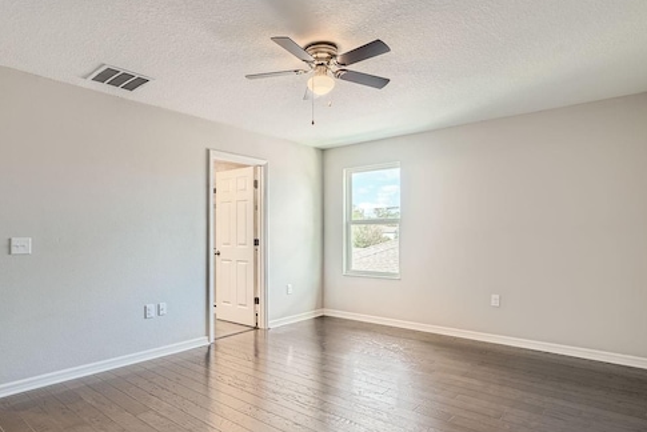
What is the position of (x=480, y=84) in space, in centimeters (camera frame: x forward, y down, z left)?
(376, -110, -131)

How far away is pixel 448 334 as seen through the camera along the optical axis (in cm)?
509

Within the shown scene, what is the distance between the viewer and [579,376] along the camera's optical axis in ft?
12.2

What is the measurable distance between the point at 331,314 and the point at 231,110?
3.27m

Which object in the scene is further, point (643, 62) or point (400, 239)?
point (400, 239)

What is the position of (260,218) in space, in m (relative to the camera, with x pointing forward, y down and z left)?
(5.38, 0.03, 0.80)

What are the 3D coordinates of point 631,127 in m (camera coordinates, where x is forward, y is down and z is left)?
(4.11, -0.79, -2.77)

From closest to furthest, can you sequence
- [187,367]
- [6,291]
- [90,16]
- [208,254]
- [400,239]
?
[90,16], [6,291], [187,367], [208,254], [400,239]

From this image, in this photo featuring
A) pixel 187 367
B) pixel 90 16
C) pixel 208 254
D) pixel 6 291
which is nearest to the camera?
pixel 90 16

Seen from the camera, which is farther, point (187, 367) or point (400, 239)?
point (400, 239)

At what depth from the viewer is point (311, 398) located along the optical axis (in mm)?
3129

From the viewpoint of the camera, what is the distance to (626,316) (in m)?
4.08

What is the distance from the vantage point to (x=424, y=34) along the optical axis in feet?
9.19

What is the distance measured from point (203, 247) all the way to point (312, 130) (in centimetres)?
190

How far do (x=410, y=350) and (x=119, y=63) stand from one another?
3.70 meters

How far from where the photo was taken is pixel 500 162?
483cm

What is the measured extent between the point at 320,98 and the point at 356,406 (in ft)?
8.60

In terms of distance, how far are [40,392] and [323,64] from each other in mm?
3199

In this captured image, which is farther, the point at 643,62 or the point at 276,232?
the point at 276,232

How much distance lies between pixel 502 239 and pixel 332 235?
2.29 metres

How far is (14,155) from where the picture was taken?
3.17 m

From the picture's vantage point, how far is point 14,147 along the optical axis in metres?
3.17

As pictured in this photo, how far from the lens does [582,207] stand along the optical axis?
4.33 m
